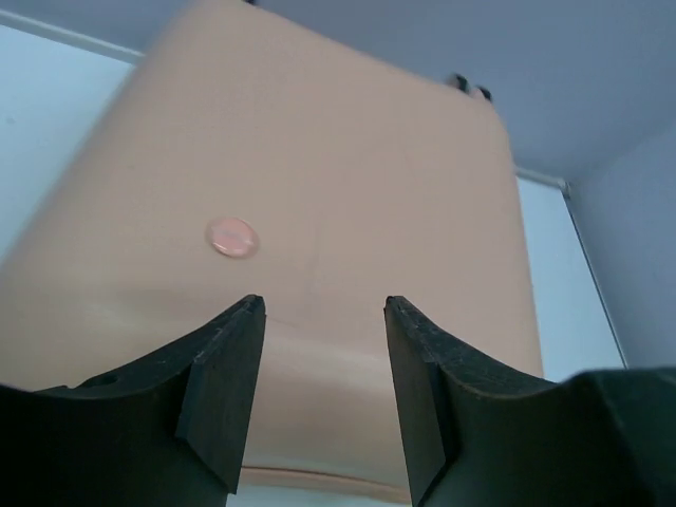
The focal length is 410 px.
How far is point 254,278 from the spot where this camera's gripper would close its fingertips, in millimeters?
102

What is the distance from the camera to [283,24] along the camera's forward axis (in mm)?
361

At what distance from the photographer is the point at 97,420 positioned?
49mm

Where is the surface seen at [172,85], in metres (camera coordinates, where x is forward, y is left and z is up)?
(0.283, 0.116, 0.120)

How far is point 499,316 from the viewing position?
12.17 inches

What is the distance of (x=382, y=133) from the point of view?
1.141 ft

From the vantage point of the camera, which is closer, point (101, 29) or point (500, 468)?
point (500, 468)

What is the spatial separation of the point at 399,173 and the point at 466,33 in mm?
352

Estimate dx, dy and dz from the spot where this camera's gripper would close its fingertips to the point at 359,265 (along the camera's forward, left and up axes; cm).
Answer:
(12.6, -1.8, 1.2)

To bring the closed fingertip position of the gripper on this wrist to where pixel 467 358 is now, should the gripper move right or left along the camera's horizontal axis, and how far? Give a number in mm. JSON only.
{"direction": "right", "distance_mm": 33}

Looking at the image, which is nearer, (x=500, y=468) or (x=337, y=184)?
(x=500, y=468)

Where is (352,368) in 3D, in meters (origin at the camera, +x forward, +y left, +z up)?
(0.241, -0.007, -0.063)

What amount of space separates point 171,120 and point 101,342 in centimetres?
14.8

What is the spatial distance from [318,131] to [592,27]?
48.5 centimetres

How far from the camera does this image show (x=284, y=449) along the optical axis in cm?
23.4

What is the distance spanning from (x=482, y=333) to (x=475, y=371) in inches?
9.05

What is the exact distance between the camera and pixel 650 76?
25.07 inches

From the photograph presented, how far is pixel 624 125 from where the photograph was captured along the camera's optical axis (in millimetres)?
733

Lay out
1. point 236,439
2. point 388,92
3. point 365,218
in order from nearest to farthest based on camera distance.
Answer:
1. point 236,439
2. point 365,218
3. point 388,92

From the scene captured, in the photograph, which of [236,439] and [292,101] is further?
[292,101]

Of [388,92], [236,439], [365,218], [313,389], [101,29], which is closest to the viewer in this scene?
[236,439]

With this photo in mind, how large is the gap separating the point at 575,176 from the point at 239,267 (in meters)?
0.86

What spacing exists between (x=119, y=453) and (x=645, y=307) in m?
0.89

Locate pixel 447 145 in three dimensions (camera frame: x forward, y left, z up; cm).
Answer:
(37.6, -9.7, 10.4)

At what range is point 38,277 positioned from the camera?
19.9 centimetres

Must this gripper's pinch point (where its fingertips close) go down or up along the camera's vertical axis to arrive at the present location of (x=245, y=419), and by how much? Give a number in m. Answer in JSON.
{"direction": "down", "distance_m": 0.030}

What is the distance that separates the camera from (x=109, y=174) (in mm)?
237
